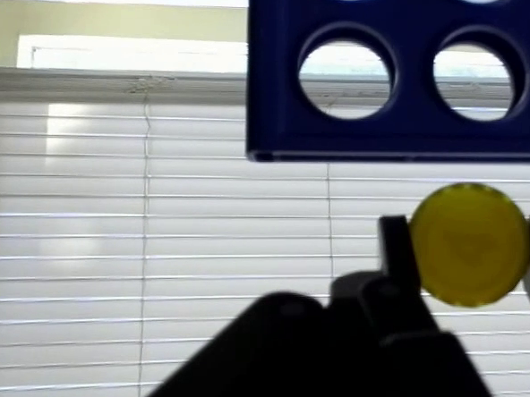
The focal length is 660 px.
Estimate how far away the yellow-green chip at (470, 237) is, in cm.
16.0
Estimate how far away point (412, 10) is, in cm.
16.7
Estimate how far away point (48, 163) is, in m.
0.682
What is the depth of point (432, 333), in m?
0.104
